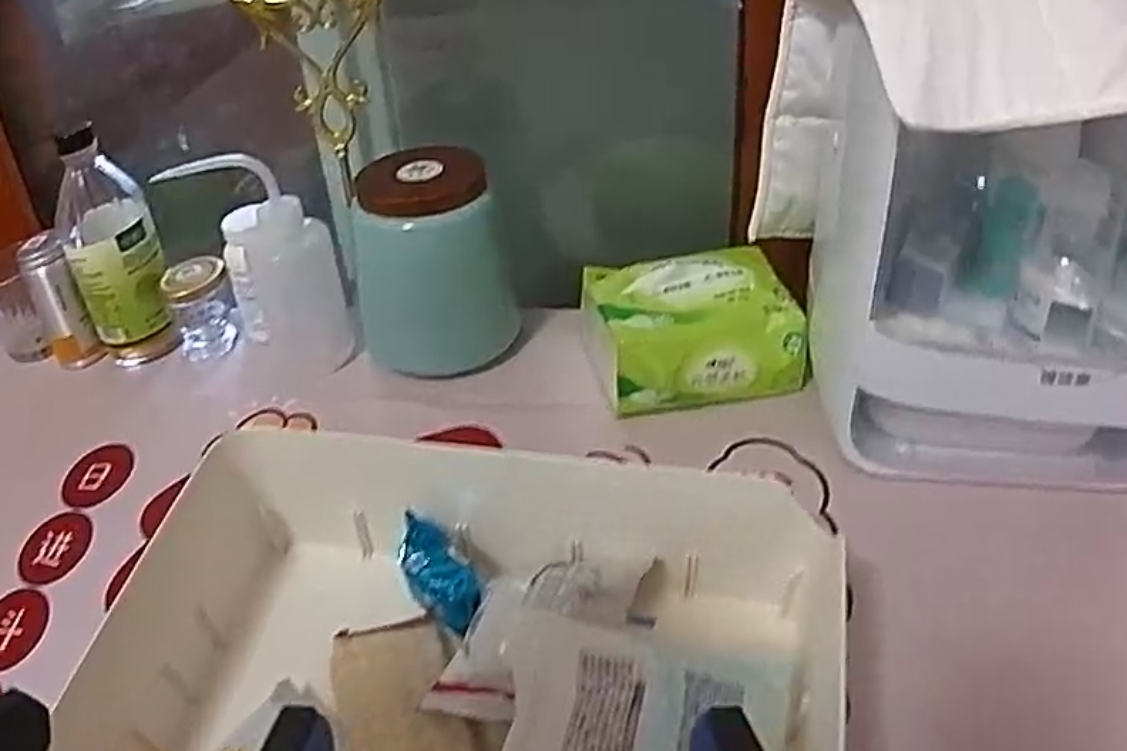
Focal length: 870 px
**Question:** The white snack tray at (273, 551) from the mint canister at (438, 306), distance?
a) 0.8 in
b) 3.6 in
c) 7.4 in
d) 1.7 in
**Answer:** c

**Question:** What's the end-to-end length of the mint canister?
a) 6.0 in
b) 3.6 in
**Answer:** a

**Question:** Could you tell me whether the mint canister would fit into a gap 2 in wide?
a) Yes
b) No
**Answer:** b

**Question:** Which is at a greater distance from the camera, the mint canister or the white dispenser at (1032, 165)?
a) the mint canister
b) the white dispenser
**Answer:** a

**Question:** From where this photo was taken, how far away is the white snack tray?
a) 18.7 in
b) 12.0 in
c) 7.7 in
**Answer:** a

